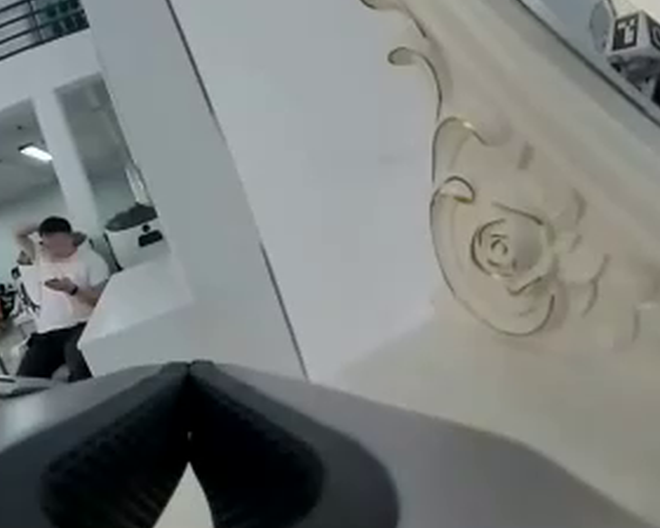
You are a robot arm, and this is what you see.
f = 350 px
In terms of distance from the camera, does the point at (487, 146) exceed the point at (259, 261)?
no
In terms of distance from the camera, does the point at (419, 55) exceed the point at (43, 31)?
no
In terms of distance from the camera, does the point at (358, 149) exceed the point at (172, 99)?
no
Estimate how far from the lens the point at (12, 95) is.
202.3 centimeters
If you measured straight from the point at (487, 146) to the point at (259, 261) with a ruler, what would you get?
88.5 centimeters
